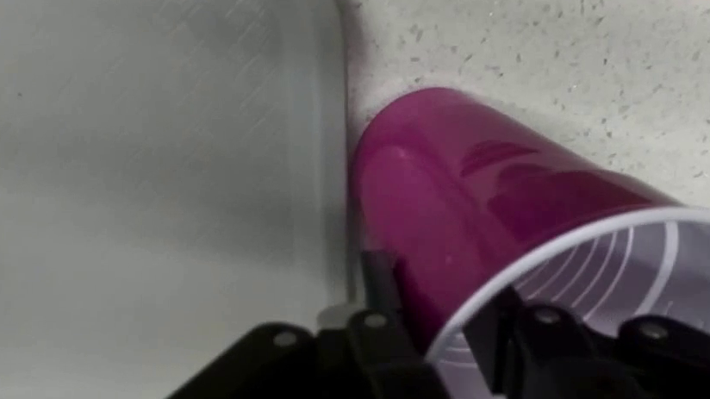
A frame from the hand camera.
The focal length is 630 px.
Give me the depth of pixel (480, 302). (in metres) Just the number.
0.130
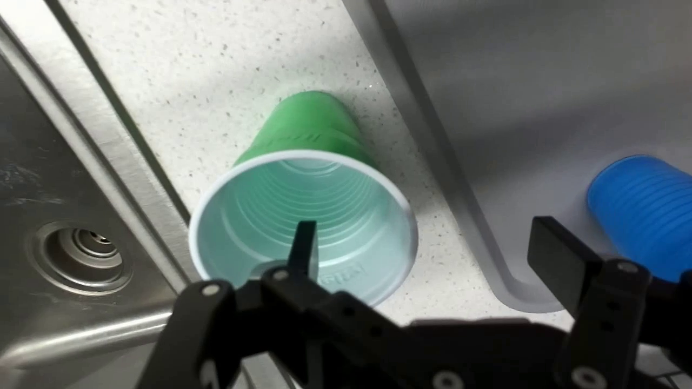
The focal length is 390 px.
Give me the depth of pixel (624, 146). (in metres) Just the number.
0.280
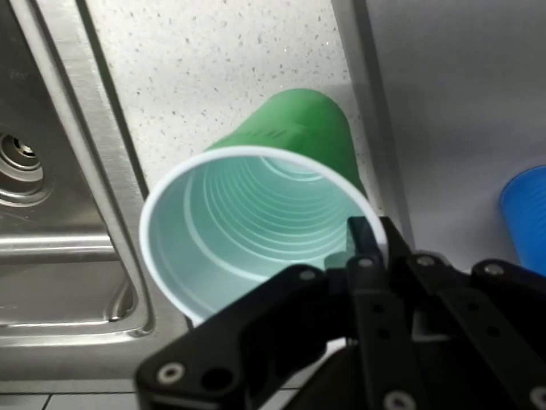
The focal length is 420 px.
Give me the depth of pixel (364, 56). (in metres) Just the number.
0.271
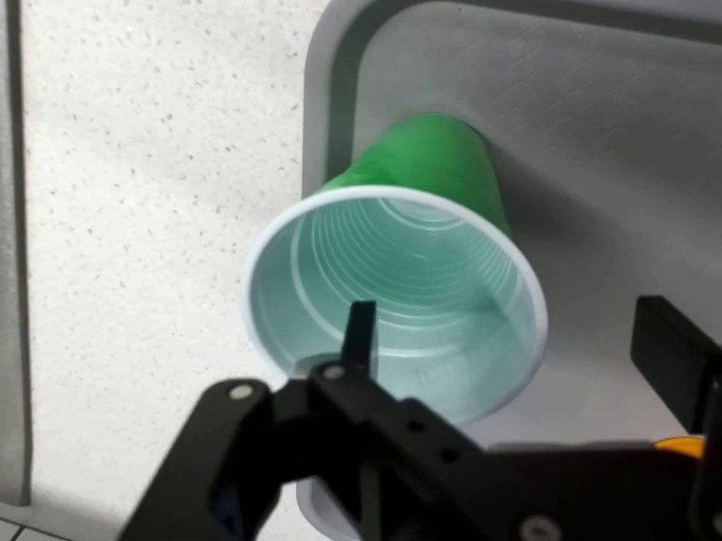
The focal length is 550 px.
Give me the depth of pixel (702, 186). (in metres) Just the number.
0.238
